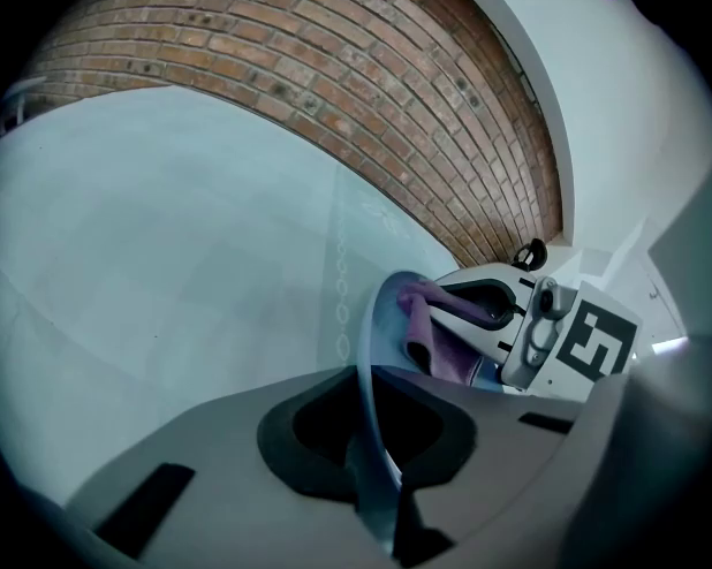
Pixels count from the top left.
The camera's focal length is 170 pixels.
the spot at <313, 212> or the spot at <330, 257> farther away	The spot at <313, 212>.
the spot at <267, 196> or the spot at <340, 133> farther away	The spot at <340, 133>.
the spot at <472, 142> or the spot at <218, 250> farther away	The spot at <472, 142>.
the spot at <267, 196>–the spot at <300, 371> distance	7 inches.
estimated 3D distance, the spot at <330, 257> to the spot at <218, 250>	4 inches.
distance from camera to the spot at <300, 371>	4 inches.
